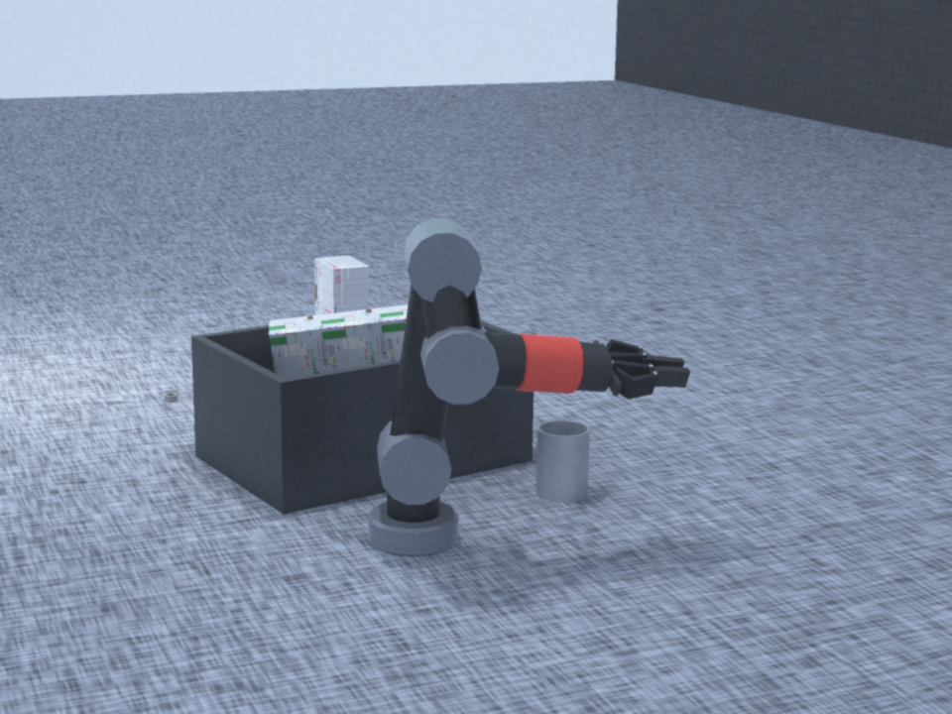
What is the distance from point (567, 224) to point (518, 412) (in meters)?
1.777

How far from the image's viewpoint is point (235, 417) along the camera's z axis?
6.735 ft

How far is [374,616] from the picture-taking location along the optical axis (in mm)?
1690

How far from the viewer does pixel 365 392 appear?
2.001m

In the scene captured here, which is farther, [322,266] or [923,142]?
[923,142]

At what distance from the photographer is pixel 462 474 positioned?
2.117 m

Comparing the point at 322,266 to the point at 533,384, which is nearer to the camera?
the point at 533,384

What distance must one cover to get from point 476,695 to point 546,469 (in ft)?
1.778

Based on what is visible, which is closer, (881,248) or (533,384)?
(533,384)

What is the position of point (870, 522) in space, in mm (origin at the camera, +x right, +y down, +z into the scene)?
(487, 204, 1973)

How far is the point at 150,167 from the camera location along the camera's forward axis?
4668 mm

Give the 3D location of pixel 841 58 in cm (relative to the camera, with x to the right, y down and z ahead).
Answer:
(132.1, -108.1, 576.8)

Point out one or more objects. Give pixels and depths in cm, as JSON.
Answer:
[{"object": "box", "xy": [336, 340], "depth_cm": 207.9}]

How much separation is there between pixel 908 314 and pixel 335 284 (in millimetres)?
1152

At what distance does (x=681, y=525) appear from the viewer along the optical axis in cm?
195.6

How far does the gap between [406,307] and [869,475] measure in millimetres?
660

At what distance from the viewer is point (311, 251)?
11.561 feet

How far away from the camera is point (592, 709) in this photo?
1.496 m
